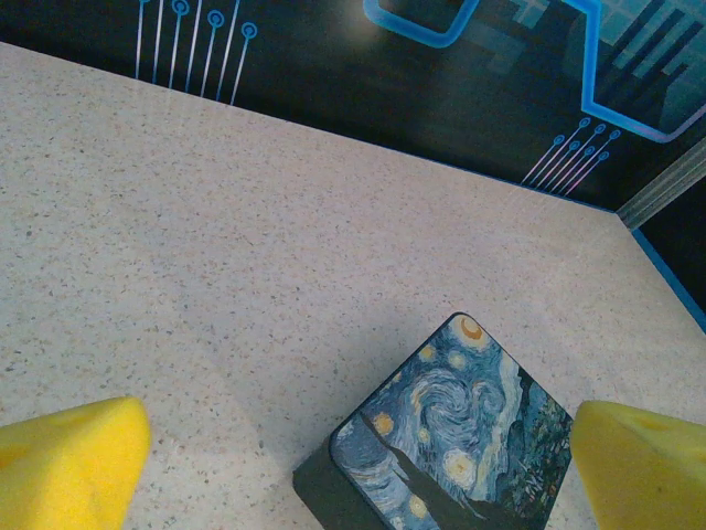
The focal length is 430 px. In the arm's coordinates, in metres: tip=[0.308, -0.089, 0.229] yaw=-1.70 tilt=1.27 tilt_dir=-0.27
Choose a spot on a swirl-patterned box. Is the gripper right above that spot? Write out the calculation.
Swirl-patterned box: at (457, 444)
Where the gripper would land: below the image
Gap right in the image ≈ 0.133 m
Gap up in the image ≈ 0.068 m
Image right, in the arm's axes = (cos(yaw), sin(yaw)) = (cos(-1.70), sin(-1.70)) = (-0.129, -0.992)
Image up, in the arm's axes = (-sin(yaw), cos(yaw)) = (0.992, -0.129)
Move = gap right * image right + gap up * image up = 0.133 * (-0.129, -0.992) + 0.068 * (0.992, -0.129) = (0.050, -0.141) m
New position = tip + move = (0.308, -0.089) + (0.050, -0.141) = (0.358, -0.230) m
Distance to move = sqrt(0.050^2 + (-0.141)^2) = 0.150 m
Lined up (within 0.02 m)? 0.150 >= 0.02, so no
